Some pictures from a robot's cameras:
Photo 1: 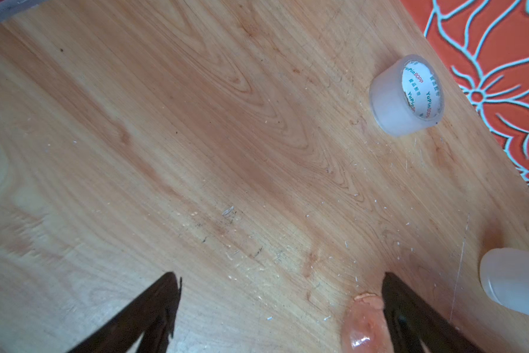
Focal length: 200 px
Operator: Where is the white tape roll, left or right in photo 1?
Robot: right
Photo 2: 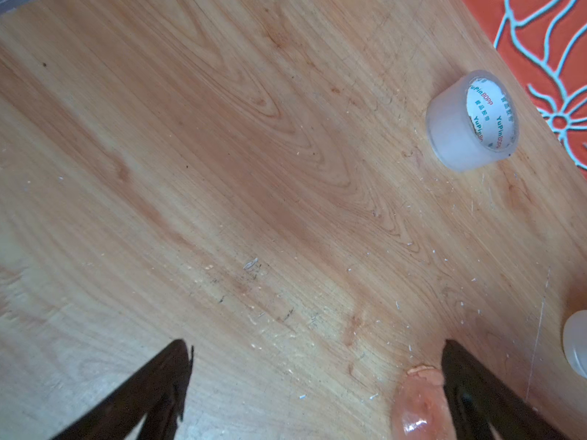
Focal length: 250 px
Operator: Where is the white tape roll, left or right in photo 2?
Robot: right
